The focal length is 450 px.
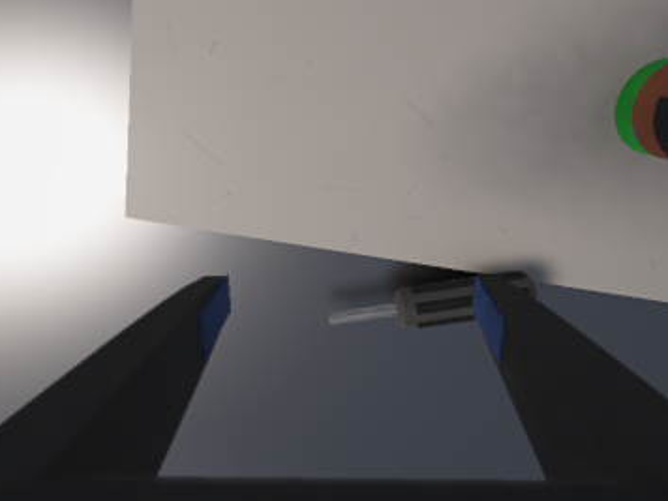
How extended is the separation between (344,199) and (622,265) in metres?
0.175

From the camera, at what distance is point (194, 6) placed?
0.717 feet

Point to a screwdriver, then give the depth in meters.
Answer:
(432,303), 0.254 meters

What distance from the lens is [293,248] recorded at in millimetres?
270

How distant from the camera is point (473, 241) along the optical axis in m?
0.264

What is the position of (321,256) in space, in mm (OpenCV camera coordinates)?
(-7, 3, 272)

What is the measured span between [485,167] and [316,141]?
0.317ft

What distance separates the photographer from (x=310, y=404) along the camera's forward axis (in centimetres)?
31.1

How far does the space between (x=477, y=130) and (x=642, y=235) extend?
0.122 meters

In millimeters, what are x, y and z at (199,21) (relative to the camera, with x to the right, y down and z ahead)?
(-69, -117, 221)

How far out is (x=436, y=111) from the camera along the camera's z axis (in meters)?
0.237

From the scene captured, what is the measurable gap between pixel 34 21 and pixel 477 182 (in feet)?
0.822

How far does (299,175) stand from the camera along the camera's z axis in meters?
0.250

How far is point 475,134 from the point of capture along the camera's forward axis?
0.241 m

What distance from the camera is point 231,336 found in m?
0.292
